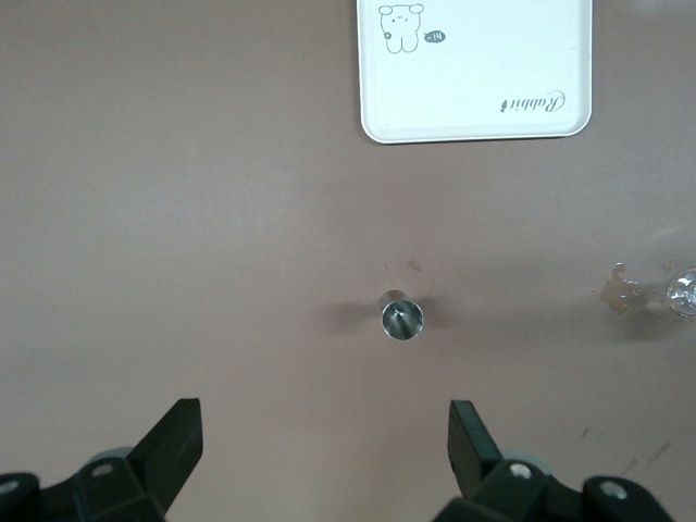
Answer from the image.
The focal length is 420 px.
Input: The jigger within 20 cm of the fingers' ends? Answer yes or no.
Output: No.
